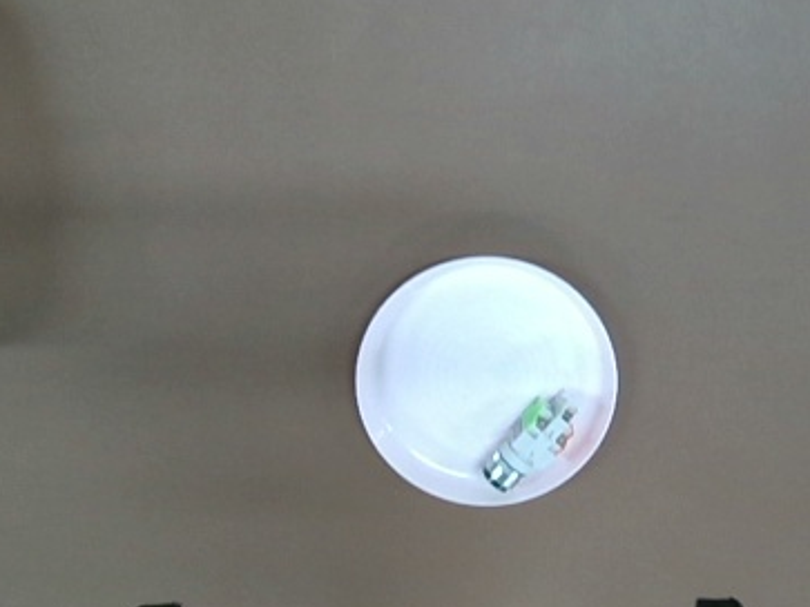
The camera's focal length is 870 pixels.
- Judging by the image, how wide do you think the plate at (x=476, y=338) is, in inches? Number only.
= 7.3
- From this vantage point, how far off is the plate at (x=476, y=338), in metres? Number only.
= 0.614
